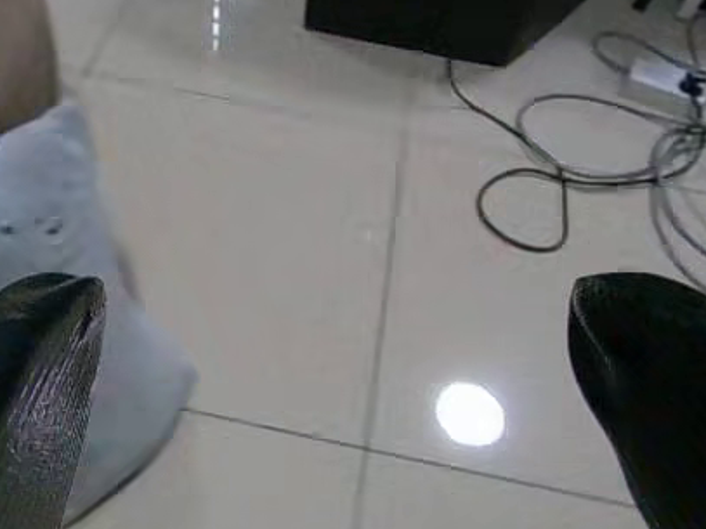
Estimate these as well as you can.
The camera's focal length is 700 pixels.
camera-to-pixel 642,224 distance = 43 in
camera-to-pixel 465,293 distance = 38 in
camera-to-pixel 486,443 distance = 34 in
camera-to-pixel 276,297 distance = 36 in
